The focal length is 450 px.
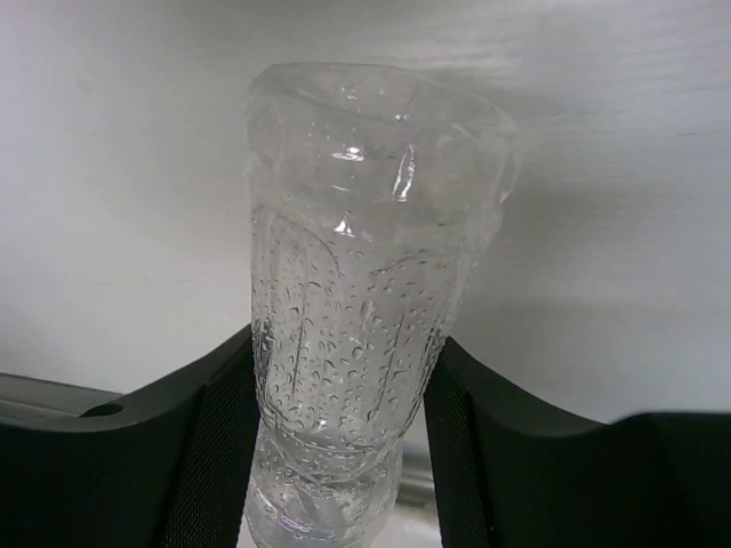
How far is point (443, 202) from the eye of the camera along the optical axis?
17.4 centimetres

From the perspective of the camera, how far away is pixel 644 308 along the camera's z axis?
170 mm

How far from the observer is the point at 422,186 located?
17.2 centimetres

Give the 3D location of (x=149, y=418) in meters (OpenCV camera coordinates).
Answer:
(-0.035, 0.022, 0.071)

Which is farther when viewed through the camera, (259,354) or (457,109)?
(457,109)

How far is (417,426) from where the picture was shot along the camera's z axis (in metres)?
0.234

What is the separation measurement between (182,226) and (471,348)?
0.161 meters

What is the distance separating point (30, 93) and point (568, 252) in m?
0.282

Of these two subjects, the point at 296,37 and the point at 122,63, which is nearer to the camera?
the point at 296,37

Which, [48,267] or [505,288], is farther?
[48,267]

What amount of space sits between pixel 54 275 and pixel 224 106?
188 mm

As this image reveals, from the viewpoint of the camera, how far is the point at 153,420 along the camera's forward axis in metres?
0.071

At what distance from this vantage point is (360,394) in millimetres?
116

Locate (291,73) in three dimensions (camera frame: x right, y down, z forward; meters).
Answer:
(-0.030, -0.085, 0.182)

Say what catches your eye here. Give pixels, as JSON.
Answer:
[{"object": "plain clear plastic bottle", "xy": [366, 274]}]

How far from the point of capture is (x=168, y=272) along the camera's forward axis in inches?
10.03

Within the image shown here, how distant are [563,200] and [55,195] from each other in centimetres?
27.6

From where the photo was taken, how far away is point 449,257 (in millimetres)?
181
